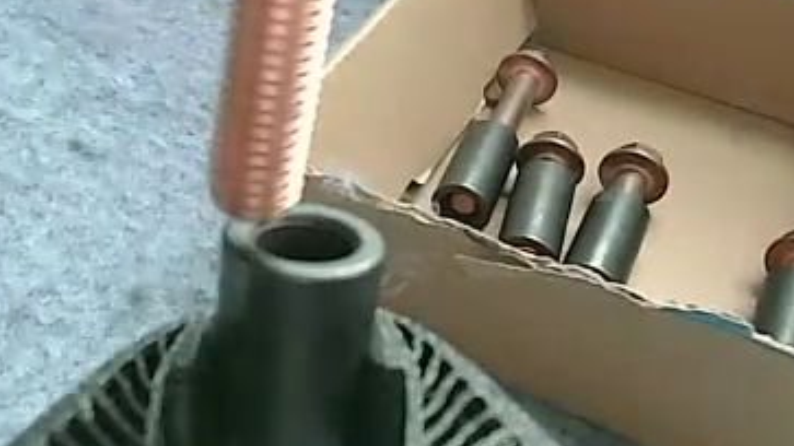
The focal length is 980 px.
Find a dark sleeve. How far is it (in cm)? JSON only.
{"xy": [296, 283], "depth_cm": 10.2}
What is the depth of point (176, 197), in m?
0.30
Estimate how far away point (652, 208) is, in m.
0.30
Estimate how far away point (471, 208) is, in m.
0.28
